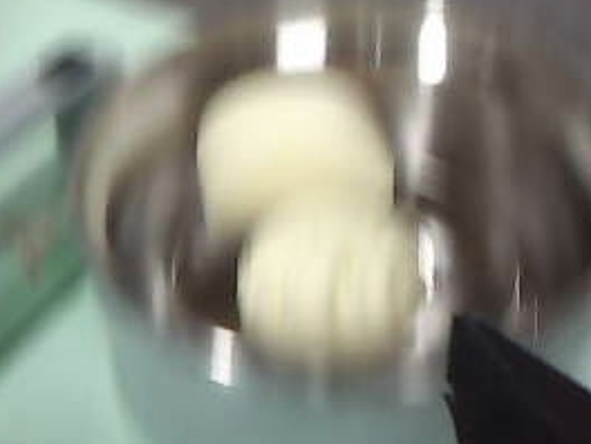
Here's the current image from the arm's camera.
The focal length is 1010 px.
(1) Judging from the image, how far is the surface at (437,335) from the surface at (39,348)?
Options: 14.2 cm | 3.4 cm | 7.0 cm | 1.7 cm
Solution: 14.2 cm
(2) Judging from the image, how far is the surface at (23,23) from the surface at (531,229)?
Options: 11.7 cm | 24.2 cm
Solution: 24.2 cm
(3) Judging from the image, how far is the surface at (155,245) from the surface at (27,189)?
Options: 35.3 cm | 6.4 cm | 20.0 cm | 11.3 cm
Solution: 6.4 cm
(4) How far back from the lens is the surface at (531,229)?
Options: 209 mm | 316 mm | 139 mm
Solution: 316 mm
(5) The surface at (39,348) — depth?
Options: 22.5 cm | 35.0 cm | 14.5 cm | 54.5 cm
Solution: 35.0 cm
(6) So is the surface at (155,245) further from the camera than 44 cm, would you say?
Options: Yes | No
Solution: No
